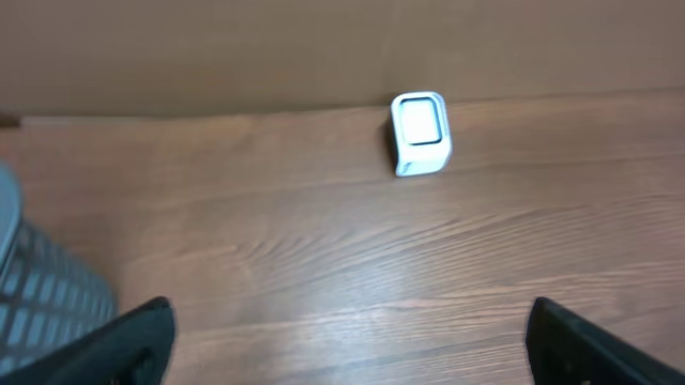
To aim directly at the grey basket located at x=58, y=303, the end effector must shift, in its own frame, down.
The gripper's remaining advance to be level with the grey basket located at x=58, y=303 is 0.176 m.
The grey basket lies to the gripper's left.
